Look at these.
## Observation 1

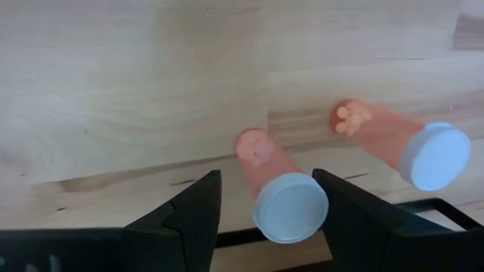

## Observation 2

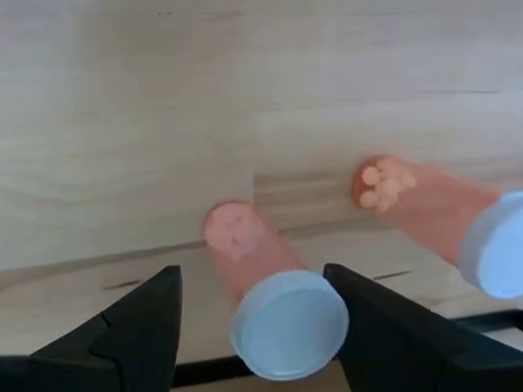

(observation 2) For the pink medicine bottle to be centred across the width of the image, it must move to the left.
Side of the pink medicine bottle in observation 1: right.
